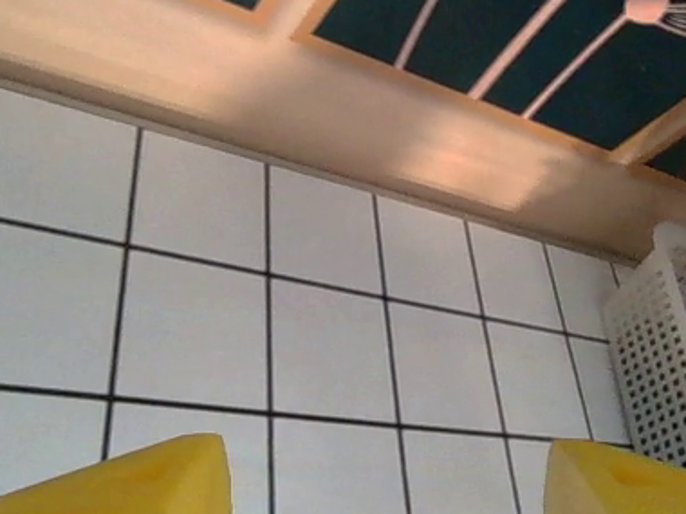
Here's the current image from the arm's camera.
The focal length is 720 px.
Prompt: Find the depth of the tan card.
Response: There isn't a tan card in this view.

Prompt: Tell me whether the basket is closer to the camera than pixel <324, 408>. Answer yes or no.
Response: No.

